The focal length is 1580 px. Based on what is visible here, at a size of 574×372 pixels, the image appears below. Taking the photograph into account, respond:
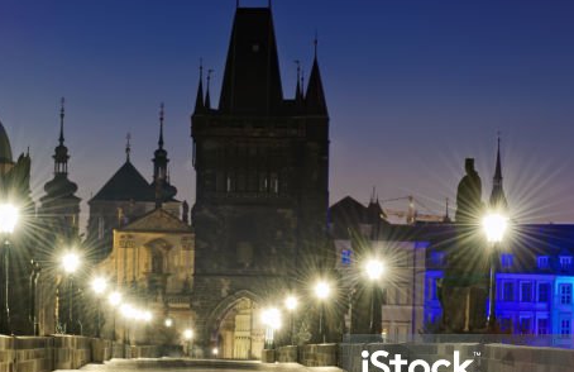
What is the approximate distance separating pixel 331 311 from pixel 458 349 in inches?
1760

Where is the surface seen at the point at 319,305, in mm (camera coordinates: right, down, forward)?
(1495, 5549, 73488)

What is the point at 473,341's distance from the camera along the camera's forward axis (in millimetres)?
33394

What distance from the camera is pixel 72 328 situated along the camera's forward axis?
66922mm

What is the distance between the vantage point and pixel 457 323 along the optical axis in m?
39.3

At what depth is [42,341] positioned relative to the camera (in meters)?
40.8

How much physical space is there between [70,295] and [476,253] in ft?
116

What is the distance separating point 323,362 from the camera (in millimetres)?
57860

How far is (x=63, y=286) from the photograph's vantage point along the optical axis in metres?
78.3

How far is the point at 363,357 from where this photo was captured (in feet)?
141

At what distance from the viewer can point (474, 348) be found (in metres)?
30.1

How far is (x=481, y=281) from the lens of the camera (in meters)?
36.9

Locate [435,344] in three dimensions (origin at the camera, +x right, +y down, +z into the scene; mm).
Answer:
(3193, 3417, 34139)

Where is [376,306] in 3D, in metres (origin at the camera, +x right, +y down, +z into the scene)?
(3.05, 4.13, 54.23)
